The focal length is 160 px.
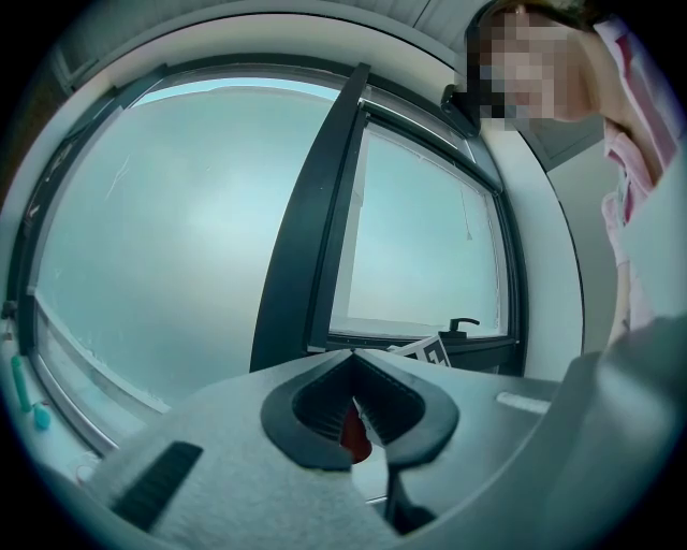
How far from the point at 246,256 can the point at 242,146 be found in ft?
1.187

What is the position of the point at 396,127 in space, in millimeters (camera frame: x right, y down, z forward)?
(185, -553, 476)

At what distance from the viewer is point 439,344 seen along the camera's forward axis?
175 millimetres

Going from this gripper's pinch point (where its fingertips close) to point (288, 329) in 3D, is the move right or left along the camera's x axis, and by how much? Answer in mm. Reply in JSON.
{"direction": "left", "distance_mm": 99}

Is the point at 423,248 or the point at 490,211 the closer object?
the point at 423,248

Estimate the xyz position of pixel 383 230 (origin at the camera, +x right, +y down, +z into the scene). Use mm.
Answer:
(104, -125, 453)

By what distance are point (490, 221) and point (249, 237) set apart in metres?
1.030

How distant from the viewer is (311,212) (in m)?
0.279

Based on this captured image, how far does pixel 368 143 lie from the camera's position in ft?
1.684

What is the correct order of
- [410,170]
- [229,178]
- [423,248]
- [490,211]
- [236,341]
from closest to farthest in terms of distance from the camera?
1. [236,341]
2. [229,178]
3. [423,248]
4. [410,170]
5. [490,211]

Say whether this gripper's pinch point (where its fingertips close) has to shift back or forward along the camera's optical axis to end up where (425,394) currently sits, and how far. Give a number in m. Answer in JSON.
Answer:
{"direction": "back", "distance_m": 0.054}

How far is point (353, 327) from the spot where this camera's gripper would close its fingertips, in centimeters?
27.6

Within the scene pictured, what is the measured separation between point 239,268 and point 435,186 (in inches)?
28.82

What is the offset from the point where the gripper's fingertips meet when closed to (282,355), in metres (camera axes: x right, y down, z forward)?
(-0.107, 0.071, 0.113)

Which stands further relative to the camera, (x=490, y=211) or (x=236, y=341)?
(x=490, y=211)

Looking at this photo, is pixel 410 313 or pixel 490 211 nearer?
pixel 410 313

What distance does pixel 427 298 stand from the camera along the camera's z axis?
1.481 feet

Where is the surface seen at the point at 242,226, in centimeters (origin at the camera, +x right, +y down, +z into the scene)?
(-24.4, -11.0, 33.0)

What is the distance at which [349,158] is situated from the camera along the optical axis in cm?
36.7

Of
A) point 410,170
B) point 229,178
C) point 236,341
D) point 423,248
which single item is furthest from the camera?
point 410,170

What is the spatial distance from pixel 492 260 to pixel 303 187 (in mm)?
833

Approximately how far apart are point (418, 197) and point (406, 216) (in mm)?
118

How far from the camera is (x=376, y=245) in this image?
0.436 meters

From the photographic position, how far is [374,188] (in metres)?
0.474

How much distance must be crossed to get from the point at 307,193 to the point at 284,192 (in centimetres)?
12.5

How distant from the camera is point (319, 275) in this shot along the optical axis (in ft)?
0.953

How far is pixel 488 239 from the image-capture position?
0.633 meters
